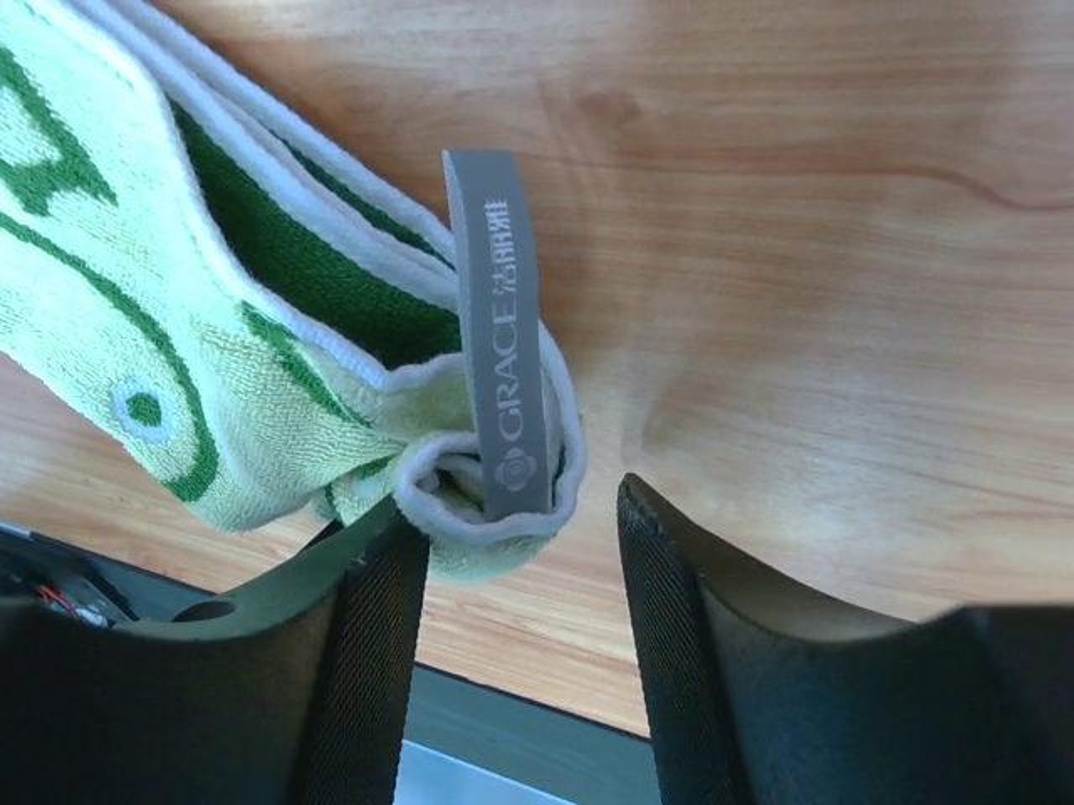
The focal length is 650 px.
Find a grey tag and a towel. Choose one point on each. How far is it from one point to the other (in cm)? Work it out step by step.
Grey tag: at (487, 197), depth ≈ 8.9 cm
Towel: at (237, 301), depth ≈ 11.4 cm
Difference in the image plane ≈ 4.7 cm
Depth difference = 11.4 - 8.9 = 2.5 cm
Total distance = √(difference in the image plane² + depth difference²) = √(4.7² + 2.5²) = 5.3 cm
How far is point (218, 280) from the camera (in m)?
0.11
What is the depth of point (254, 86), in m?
0.11
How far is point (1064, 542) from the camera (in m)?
0.12
